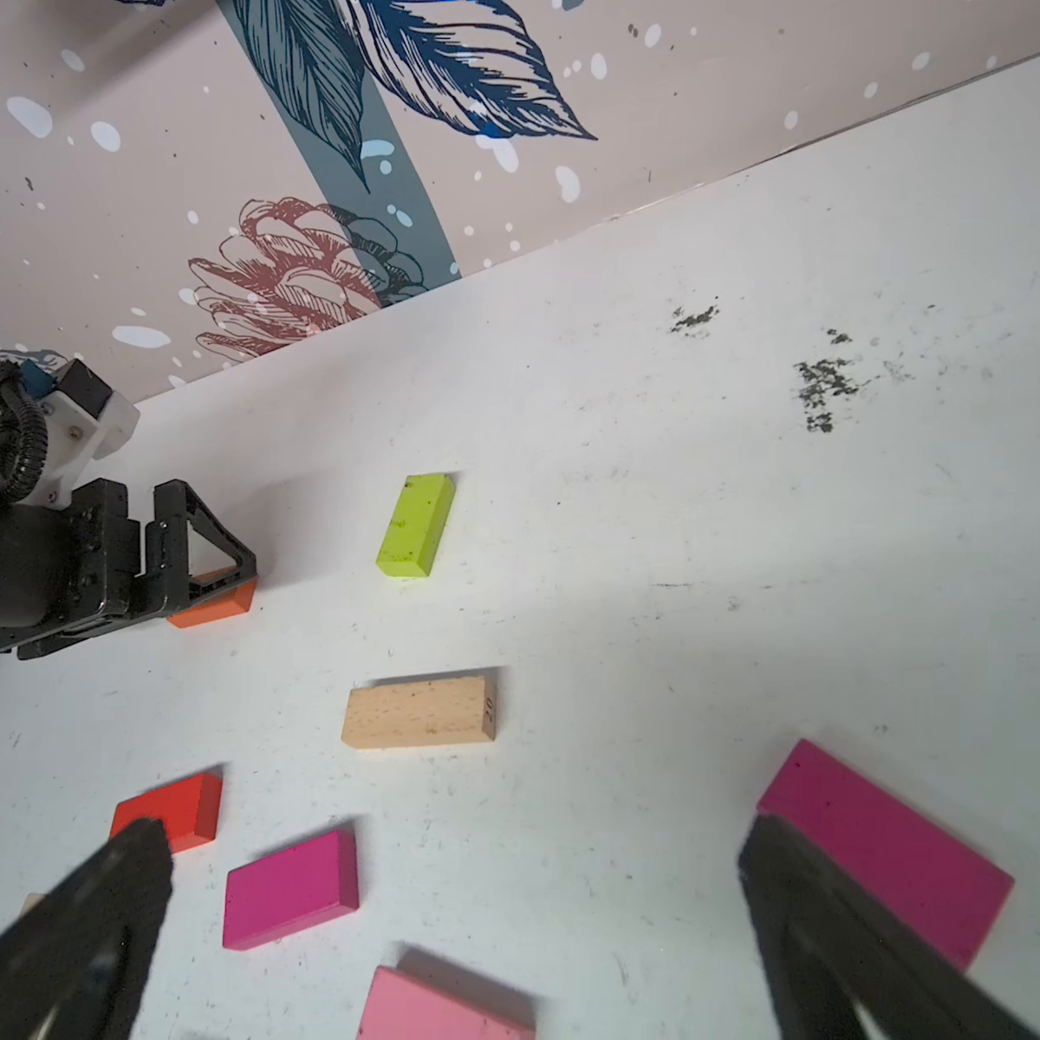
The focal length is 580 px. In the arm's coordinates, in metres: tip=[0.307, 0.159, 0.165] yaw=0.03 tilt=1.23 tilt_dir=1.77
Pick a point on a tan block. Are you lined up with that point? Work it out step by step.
Tan block: at (420, 713)
Spot straight below the gripper: (654, 966)
Offset right in the image ≈ -0.084 m
Offset up in the image ≈ 0.092 m
Image right, in the arm's axes = (cos(yaw), sin(yaw)) = (cos(0.03), sin(0.03)) = (1.000, 0.030)
Image up, in the arm's axes = (-sin(yaw), cos(yaw)) = (-0.030, 1.000)
Move = offset right × image right + offset up × image up = -0.084 × (1.000, 0.030) + 0.092 × (-0.030, 1.000) = (-0.087, 0.089) m
New position = tip + move = (0.307, 0.159) + (-0.087, 0.089) = (0.220, 0.248) m
Distance to move = √((-0.087)² + 0.089²) = 0.124 m
Lined up (within 0.02 m)? 0.124 ≥ 0.02, so no
